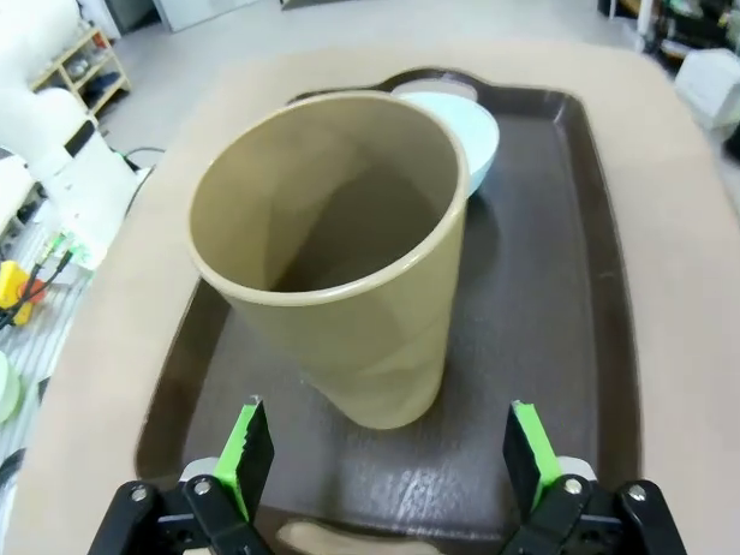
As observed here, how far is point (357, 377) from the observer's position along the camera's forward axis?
151mm

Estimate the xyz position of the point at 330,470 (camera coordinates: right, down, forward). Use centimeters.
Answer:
(-2.2, 10.8, 22.9)

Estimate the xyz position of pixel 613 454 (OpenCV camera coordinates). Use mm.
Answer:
(131, 95, 196)

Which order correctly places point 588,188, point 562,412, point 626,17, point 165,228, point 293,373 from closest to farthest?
point 562,412, point 293,373, point 588,188, point 165,228, point 626,17

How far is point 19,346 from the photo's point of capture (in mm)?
519

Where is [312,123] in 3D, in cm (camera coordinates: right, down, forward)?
(-2.1, -5.8, 15.6)

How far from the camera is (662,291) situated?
0.845 feet

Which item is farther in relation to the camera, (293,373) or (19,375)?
(19,375)

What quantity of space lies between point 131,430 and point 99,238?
1.267ft

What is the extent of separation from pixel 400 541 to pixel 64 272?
623 mm

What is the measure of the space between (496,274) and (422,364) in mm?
140

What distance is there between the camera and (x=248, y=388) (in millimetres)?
268

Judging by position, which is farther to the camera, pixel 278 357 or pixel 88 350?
pixel 88 350

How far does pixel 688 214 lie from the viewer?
0.29 m

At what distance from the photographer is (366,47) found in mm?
519

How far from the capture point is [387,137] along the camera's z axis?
154mm

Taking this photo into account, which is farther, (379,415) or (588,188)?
(588,188)

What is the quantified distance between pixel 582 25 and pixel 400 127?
2901 millimetres

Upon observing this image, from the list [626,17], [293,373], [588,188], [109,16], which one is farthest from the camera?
[109,16]

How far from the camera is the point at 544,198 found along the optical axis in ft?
1.04

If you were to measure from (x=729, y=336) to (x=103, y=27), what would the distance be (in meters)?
5.41

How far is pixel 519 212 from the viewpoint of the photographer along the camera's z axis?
31.2 cm

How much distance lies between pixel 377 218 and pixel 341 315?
0.267 feet
